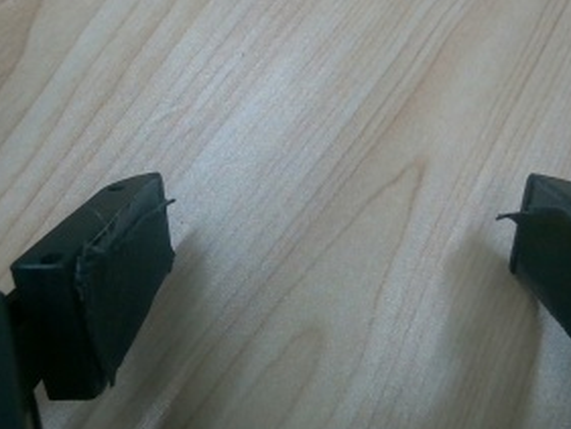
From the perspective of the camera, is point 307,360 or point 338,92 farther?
point 338,92

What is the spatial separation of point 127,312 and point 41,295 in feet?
0.052

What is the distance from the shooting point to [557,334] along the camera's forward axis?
0.303 ft

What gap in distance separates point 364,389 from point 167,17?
0.118m

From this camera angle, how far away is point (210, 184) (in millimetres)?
110

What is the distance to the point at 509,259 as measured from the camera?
0.326 ft

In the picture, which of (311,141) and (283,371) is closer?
(283,371)

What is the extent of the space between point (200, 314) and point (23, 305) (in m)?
0.040

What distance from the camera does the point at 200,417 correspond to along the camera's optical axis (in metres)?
0.089

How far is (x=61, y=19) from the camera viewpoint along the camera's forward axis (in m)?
0.136

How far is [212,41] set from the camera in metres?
0.130

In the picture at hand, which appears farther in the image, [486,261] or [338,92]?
[338,92]

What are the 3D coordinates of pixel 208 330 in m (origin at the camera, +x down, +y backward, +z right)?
(0.025, -0.096, -0.016)

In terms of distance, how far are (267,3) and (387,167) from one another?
0.220ft

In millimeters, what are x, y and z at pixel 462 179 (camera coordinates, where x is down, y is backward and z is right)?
(-9, -108, 44)

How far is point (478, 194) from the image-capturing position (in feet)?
0.349

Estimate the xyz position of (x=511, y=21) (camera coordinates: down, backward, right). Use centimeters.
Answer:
(-5.9, -12.9, 6.9)

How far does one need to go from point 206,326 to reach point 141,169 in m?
0.043

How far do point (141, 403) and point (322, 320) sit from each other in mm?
40

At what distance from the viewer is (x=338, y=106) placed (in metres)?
0.118

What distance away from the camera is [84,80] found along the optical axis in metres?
0.125
